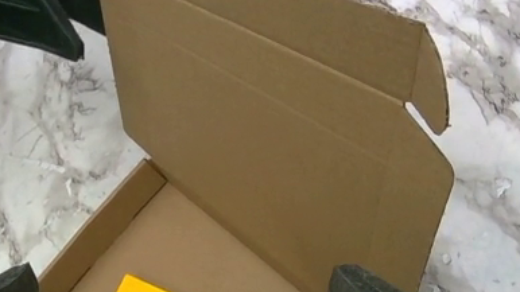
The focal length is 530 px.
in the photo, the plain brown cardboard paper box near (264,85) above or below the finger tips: above
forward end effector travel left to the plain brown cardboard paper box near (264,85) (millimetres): 114
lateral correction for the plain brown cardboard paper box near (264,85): right
